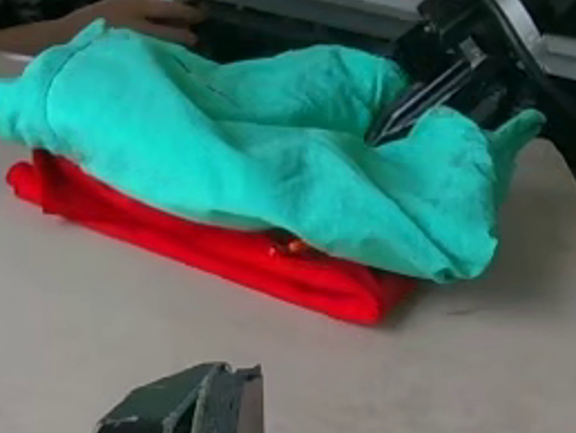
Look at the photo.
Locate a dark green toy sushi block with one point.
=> Dark green toy sushi block not found
Locate any t-shirt and estimate the distance from the camera (centimeters).
=> <206, 239>, 39.3 centimeters
I'd like the distance from the camera to the surface at <414, 184>.
=> Approx. 39.4 centimeters
